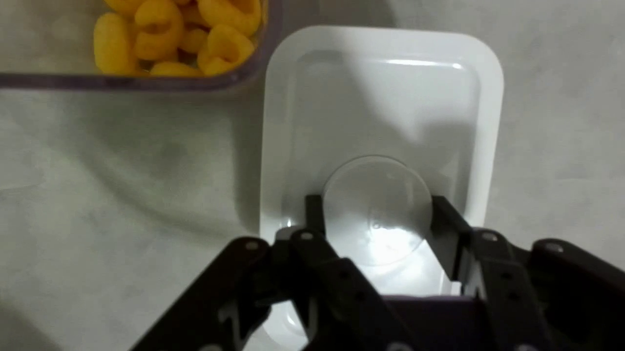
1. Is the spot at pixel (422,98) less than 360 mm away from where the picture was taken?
yes
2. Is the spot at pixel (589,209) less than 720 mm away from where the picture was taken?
yes
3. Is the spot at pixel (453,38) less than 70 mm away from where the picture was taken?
no
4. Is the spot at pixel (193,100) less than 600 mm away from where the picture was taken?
yes
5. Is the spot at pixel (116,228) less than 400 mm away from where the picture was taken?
yes
